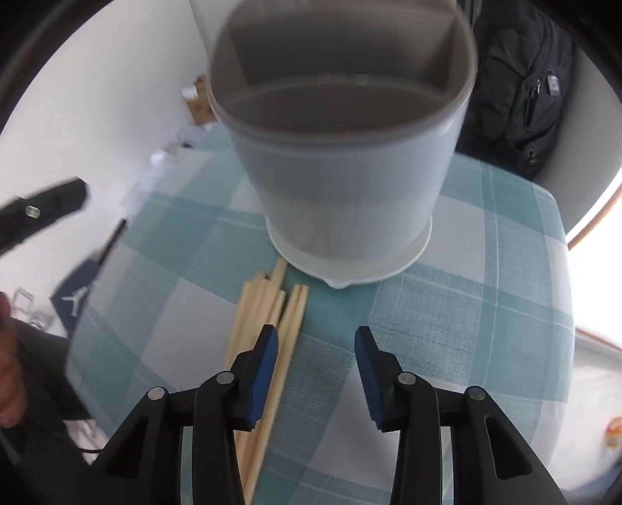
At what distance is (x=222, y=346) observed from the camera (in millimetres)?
140

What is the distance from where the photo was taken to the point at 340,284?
0.141 metres

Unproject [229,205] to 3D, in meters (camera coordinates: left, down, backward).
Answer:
(0.078, -0.056, -0.195)

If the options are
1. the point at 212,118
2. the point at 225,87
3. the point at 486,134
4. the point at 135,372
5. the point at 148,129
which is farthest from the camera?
the point at 212,118

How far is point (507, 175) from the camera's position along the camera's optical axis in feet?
0.614

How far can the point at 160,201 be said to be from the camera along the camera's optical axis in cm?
21.1

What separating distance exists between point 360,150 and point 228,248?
13.8 cm

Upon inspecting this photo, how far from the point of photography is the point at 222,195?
0.663 feet

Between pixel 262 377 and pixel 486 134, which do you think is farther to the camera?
pixel 486 134

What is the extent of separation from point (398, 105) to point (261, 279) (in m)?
0.126

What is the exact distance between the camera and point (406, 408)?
0.211 feet

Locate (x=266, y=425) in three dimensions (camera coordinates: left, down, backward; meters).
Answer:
(0.029, 0.087, -0.111)

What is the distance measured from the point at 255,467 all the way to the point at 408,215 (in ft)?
0.510

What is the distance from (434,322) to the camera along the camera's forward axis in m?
0.134

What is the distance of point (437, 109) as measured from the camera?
0.060 metres

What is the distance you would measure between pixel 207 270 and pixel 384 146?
15.1 cm

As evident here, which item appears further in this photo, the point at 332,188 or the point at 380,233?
the point at 380,233
